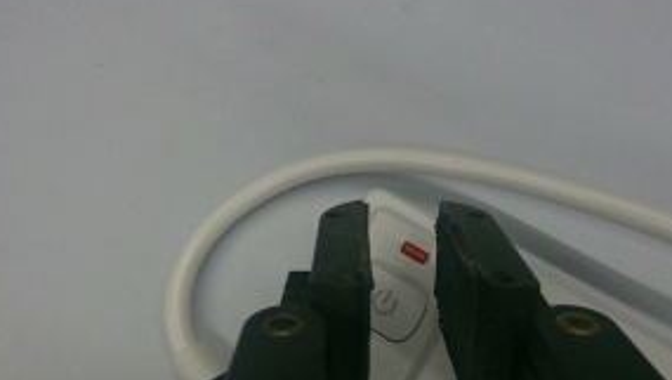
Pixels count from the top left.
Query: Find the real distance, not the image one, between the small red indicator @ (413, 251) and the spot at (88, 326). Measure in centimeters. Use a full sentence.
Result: The distance of the small red indicator @ (413, 251) from the spot at (88, 326) is about 10.5 cm.
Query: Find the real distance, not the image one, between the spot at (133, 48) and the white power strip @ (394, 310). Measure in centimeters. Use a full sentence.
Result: The distance of the spot at (133, 48) from the white power strip @ (394, 310) is about 14.1 cm.
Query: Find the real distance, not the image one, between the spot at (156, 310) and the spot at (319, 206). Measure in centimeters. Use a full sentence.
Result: The distance of the spot at (156, 310) from the spot at (319, 206) is about 5.5 cm.
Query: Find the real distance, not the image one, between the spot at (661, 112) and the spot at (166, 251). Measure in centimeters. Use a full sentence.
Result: The distance of the spot at (661, 112) from the spot at (166, 251) is about 15.4 cm.
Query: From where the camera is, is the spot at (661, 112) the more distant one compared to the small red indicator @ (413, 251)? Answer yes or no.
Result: Yes
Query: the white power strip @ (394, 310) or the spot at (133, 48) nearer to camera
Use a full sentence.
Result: From the camera's viewpoint, the closer of the white power strip @ (394, 310) and the spot at (133, 48) is the white power strip @ (394, 310).
